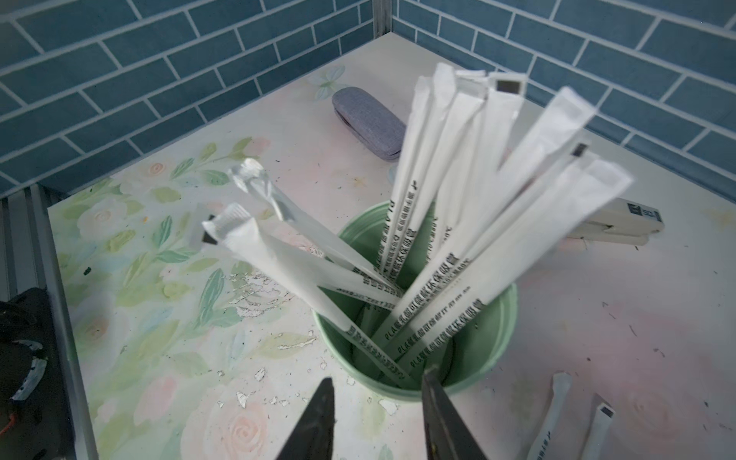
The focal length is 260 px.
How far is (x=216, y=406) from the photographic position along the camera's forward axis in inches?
9.82

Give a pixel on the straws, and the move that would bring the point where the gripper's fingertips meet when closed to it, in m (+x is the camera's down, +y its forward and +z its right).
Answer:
(458, 179), offset (-0.080, 0.044, 0.046)

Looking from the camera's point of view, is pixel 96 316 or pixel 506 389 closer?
pixel 506 389

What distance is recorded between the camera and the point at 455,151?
0.135 metres

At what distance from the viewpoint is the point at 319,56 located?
0.585 m

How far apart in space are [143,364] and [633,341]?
19.84 inches

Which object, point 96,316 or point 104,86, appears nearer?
point 96,316

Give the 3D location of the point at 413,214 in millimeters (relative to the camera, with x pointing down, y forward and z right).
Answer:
(-14, 161, 26)

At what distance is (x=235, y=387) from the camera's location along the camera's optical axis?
0.842 feet

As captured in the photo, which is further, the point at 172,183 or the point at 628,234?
the point at 172,183

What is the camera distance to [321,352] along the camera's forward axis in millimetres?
268

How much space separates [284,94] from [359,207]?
0.296 metres

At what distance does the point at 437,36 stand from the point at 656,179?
1.516ft

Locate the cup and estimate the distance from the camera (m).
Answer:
(504, 319), 0.135 m

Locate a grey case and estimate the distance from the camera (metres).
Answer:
(368, 119), 0.393 metres

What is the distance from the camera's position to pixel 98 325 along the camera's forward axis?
0.962 feet

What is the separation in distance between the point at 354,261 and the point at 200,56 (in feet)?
1.698

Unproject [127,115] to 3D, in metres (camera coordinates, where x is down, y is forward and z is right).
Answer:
(-0.191, 0.429, -0.405)

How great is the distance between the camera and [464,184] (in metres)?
0.137

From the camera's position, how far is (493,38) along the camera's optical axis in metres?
0.477
